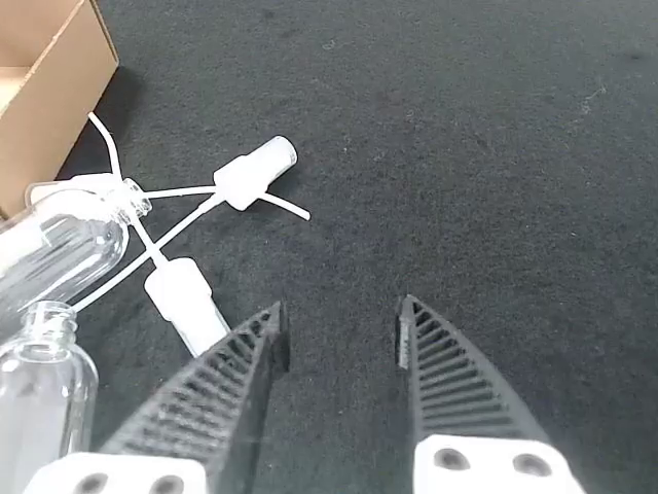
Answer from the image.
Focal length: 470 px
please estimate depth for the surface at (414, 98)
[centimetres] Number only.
28.0
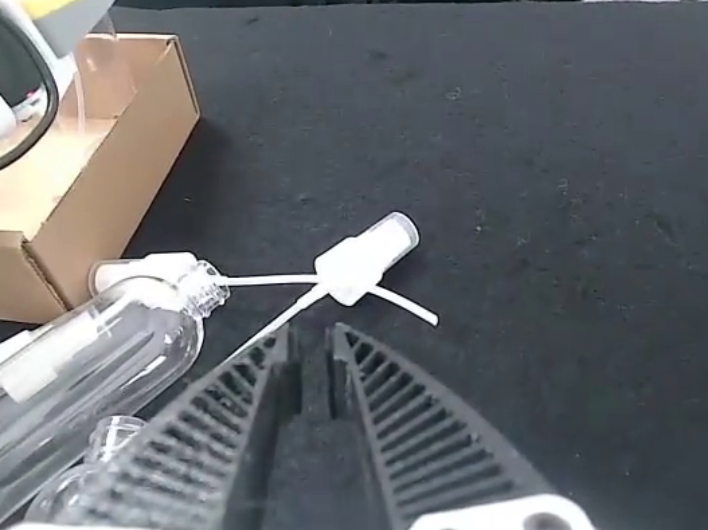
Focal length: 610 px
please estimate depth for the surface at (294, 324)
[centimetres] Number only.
24.6
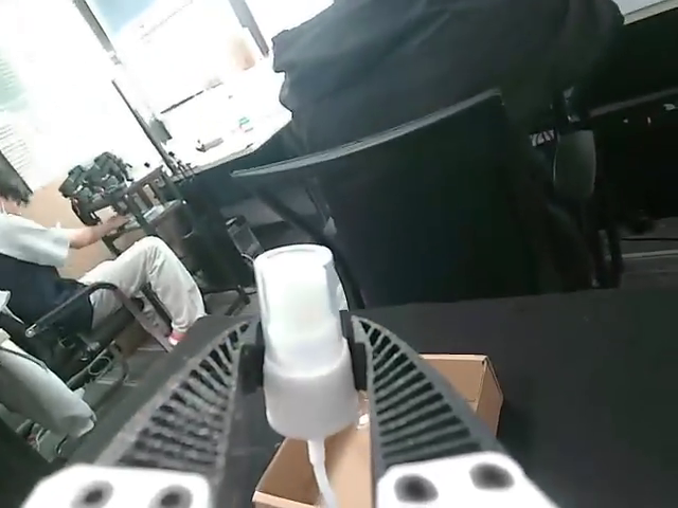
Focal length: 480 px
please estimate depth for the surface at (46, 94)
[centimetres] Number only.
229.4
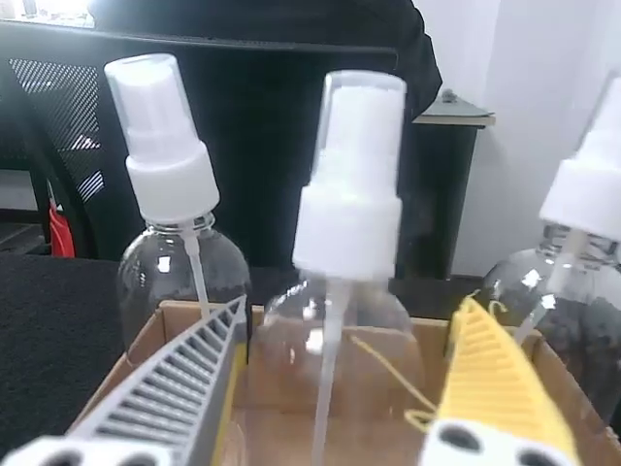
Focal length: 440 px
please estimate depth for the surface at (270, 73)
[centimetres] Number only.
39.2
